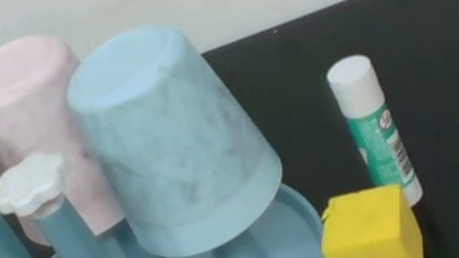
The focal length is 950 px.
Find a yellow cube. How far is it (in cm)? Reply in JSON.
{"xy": [371, 225], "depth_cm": 36.1}
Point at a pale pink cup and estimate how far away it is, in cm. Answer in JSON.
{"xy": [15, 91], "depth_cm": 36.6}
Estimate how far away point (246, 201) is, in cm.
36.4
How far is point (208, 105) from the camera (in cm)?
35.4
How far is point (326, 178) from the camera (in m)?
0.435
